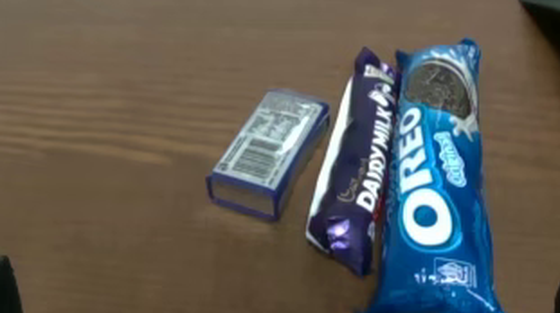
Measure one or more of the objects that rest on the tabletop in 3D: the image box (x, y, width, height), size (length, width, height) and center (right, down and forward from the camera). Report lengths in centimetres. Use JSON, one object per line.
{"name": "purple chocolate bar", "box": [306, 49, 92, 228], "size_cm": [12.9, 3.2, 3.2], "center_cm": [4.2, 0.1, 31.4]}

